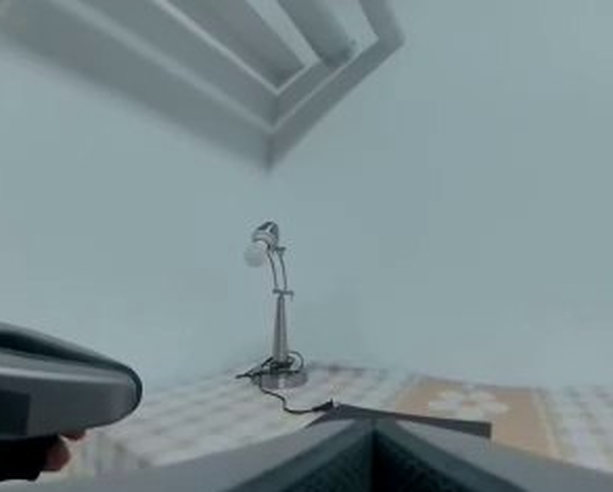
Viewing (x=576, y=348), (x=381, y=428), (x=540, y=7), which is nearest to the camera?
(x=381, y=428)

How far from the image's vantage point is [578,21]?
66.9cm

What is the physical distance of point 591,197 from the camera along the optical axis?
618mm

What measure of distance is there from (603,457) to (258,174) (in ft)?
4.033

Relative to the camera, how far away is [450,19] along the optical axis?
0.914m

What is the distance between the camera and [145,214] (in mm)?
814

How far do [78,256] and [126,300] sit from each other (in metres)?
0.155

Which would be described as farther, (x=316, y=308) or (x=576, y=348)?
(x=316, y=308)

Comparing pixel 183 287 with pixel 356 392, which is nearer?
pixel 356 392

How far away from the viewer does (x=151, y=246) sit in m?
0.820

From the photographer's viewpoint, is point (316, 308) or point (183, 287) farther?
point (316, 308)

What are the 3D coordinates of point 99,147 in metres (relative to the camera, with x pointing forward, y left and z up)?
(0.719, 0.512, 0.240)

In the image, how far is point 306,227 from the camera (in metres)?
1.086

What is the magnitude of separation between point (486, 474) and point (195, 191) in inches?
39.20

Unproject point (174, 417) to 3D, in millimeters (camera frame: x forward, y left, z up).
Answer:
(565, 271, -330)

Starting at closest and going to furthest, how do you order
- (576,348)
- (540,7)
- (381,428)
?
(381,428), (576,348), (540,7)

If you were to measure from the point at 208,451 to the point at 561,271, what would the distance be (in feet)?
2.881

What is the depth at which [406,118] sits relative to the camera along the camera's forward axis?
37.22 inches

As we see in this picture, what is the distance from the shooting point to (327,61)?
1140 millimetres

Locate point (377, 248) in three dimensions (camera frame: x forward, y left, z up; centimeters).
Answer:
(93.3, -21.4, -0.5)

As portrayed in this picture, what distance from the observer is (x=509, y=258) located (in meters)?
0.720

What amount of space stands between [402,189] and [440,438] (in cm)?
90.4

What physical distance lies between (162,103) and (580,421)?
1270 millimetres
